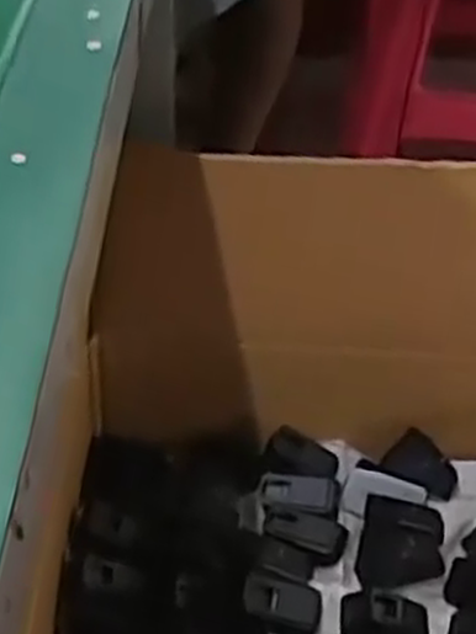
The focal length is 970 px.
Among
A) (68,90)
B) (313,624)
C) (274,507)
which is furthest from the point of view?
(274,507)

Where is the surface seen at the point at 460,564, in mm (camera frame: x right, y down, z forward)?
(182, 204, 799)

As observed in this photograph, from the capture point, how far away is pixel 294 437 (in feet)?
2.873

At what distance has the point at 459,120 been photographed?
1666 millimetres

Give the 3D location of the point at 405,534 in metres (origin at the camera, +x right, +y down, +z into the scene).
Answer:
(0.136, 0.179, 0.794)

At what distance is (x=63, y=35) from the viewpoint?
528 millimetres

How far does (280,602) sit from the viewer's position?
729 millimetres

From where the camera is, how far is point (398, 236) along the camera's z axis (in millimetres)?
772

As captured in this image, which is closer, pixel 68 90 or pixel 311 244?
pixel 68 90

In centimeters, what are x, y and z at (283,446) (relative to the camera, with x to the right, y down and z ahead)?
(4.1, 11.7, 87.6)

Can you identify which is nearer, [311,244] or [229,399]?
[311,244]

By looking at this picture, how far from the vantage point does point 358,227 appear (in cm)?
76.6

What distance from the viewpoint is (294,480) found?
2.753 ft

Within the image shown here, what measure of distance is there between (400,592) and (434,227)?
28.7 cm

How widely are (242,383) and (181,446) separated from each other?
0.277 feet

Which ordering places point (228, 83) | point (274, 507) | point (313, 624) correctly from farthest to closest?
1. point (228, 83)
2. point (274, 507)
3. point (313, 624)

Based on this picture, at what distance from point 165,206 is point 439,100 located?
1.006 meters

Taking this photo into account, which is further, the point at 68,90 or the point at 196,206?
the point at 196,206

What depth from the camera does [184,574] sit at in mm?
750

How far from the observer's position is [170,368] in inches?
33.67

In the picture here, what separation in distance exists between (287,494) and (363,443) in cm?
10.2

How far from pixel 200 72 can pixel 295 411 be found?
107.4cm

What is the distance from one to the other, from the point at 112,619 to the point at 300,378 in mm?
268
